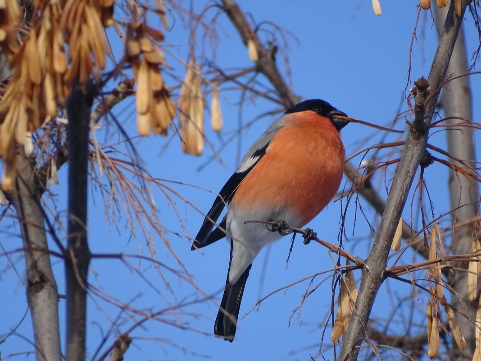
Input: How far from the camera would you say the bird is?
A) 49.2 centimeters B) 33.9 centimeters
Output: A)
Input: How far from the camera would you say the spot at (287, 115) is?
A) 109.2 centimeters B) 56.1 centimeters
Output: B)
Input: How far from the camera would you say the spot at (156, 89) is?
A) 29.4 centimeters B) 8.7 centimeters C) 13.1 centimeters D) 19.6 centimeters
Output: A)
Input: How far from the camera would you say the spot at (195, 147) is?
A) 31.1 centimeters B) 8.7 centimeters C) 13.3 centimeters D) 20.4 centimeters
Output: A)
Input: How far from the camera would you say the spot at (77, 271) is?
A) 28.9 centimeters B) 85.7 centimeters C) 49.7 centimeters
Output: A)
